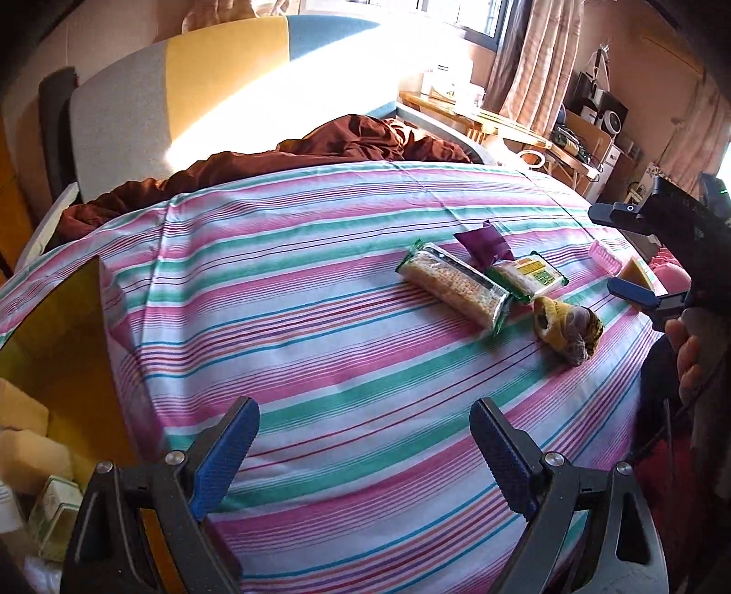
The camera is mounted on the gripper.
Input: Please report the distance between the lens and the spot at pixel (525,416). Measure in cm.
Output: In camera coordinates, the spot at pixel (525,416) has a depth of 17.9 cm.
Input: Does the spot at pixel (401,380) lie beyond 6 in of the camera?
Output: yes
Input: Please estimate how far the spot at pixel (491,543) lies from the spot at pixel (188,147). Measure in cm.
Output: The estimated distance from the spot at pixel (188,147) to the spot at pixel (491,543) is 101.6 cm.
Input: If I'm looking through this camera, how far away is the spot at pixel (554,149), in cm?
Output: Along the camera's viewing axis, the spot at pixel (554,149) is 114.2 cm out.
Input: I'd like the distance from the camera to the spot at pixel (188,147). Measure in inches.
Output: The depth of the spot at pixel (188,147) is 23.7 in.
